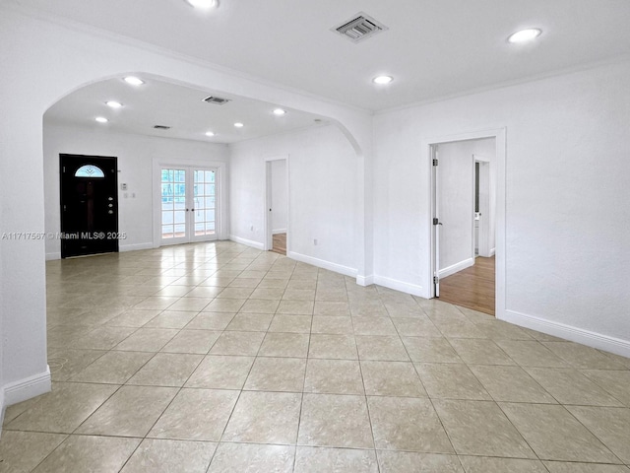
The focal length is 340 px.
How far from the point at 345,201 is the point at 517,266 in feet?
8.90

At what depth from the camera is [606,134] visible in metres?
2.92

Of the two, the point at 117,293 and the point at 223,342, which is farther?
the point at 117,293

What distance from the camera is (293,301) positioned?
4.31 metres

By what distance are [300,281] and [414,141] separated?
8.36 ft

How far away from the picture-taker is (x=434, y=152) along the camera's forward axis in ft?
14.2

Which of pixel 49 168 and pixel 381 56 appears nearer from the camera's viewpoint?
pixel 381 56

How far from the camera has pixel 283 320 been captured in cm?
367

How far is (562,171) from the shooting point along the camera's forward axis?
317 cm

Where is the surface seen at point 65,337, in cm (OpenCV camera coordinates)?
(-231, 94, 319)

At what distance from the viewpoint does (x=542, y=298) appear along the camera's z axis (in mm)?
3381

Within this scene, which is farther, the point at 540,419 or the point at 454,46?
the point at 454,46

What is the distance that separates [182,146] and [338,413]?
7533 millimetres

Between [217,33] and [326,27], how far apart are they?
0.79 metres

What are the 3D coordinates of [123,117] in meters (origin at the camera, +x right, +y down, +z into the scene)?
(-3.16, -1.96, 5.69)

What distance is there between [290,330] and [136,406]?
1.52 meters

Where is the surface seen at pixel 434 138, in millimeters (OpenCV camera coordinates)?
(1450, -1188, 4176)

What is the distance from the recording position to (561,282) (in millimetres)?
3250

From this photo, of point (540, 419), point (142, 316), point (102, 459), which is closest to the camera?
point (102, 459)

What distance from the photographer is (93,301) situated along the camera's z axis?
13.9ft

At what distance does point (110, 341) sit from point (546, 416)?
3.43 metres

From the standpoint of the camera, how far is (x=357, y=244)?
201 inches

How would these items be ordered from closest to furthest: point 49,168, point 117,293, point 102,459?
point 102,459 → point 117,293 → point 49,168
